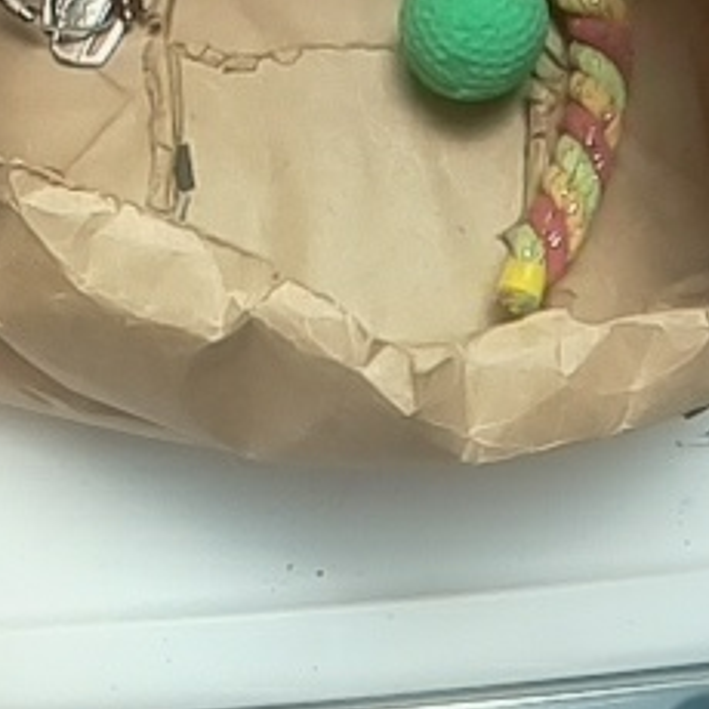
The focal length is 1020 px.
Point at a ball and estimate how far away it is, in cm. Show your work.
Position in the image: (473, 26)
Edge pixels: (399, 27), (550, 27)
Size in the image = 550 − 399 = 151 px
Actual size ≈ 4.4 cm
Distance from the camera = focal length × actual size / size in the image = 1020 × 4.4 / 151 = 29.7 cm
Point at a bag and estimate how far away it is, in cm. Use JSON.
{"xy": [211, 294], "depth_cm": 20.2}
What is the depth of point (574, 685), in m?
0.306
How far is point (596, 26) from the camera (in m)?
0.304
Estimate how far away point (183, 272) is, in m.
0.203
